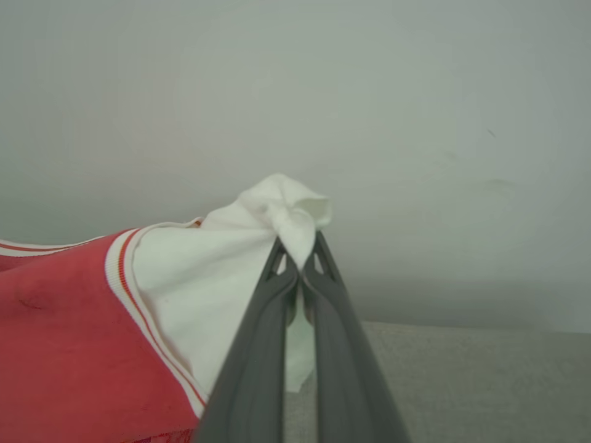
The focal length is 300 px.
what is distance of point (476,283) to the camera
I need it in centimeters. The camera is 37.3 cm from point (476,283).
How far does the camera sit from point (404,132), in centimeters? It's about 25.7 cm away.
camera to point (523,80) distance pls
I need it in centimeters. It's 22.1 cm away.
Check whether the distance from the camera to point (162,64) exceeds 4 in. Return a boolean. true
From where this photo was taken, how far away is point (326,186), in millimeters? Approximately 301 mm.
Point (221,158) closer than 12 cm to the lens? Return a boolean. false
